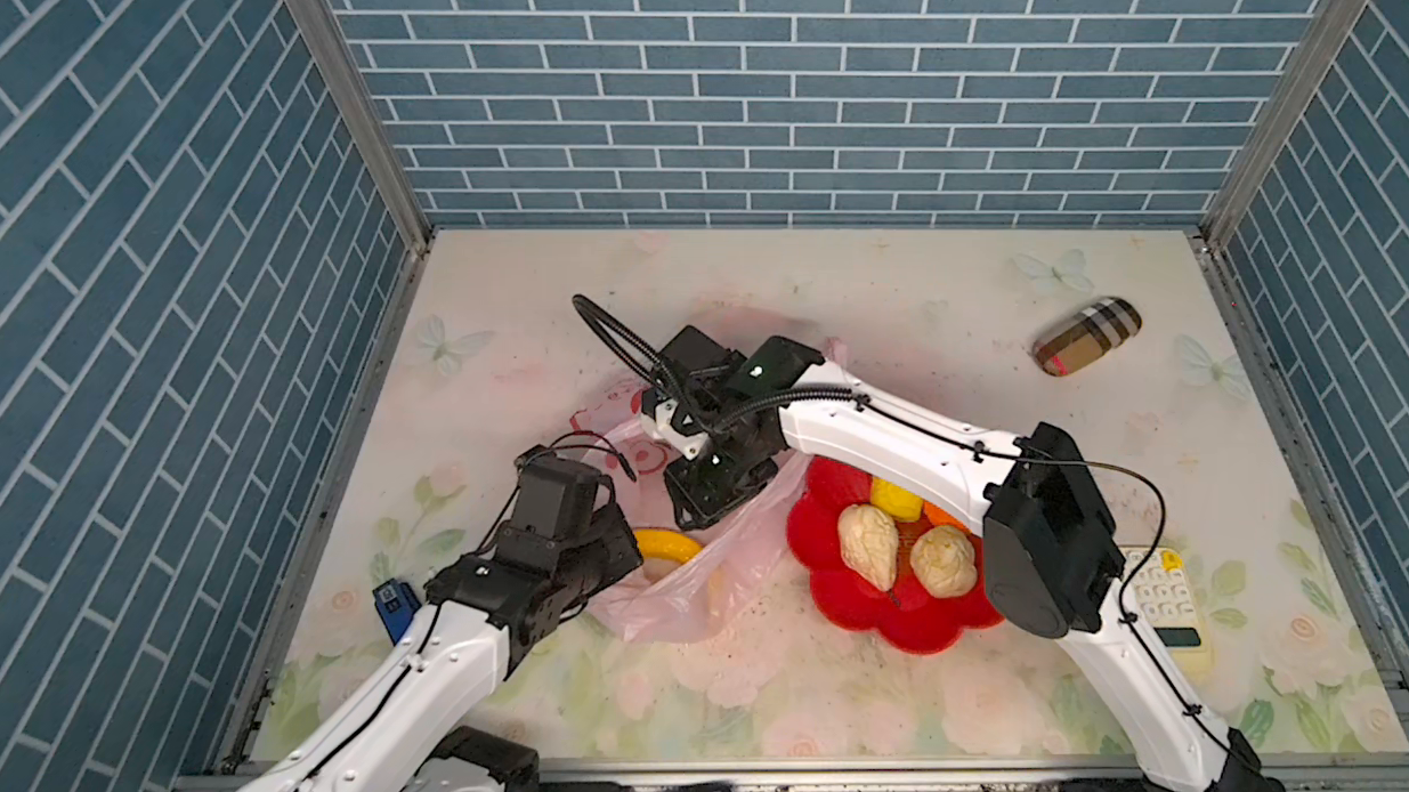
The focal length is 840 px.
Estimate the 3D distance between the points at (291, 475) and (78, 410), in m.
0.326
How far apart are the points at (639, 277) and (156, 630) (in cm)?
65.2
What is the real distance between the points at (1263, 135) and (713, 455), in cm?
86.8
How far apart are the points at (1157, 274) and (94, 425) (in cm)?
122.8
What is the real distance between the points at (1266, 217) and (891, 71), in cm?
57.0
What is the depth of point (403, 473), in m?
0.987
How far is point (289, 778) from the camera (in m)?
0.447
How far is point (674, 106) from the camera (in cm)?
111.2
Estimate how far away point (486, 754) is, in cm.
66.0
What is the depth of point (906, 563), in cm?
88.8
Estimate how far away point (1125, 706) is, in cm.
62.3
